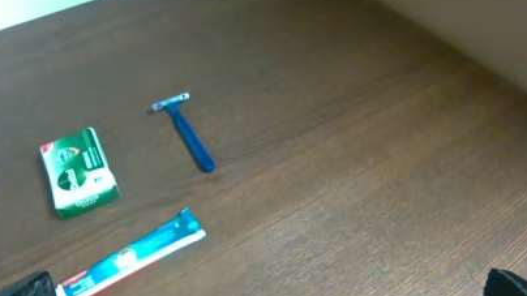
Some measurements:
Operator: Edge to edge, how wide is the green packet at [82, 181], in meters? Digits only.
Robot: 0.055
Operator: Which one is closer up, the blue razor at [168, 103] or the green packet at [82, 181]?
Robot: green packet
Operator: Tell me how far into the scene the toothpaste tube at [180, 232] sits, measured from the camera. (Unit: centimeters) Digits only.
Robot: 38.4
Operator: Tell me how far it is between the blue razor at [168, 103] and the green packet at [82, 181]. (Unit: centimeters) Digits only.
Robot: 14.1
